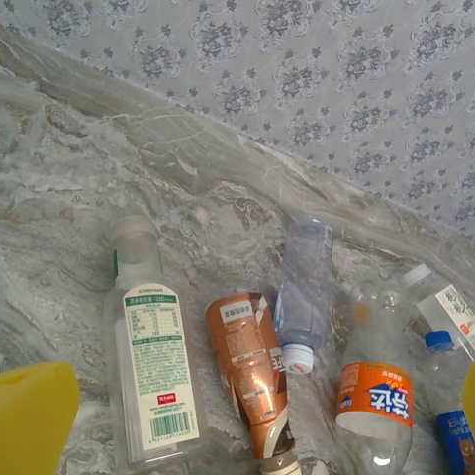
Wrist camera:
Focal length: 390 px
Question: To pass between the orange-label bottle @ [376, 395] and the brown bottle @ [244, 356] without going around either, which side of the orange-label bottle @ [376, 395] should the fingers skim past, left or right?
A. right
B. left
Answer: B. left

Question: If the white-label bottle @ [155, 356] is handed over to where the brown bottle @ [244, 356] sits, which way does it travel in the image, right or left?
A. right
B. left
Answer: A. right

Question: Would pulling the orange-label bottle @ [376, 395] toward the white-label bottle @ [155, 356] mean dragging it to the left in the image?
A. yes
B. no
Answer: A. yes

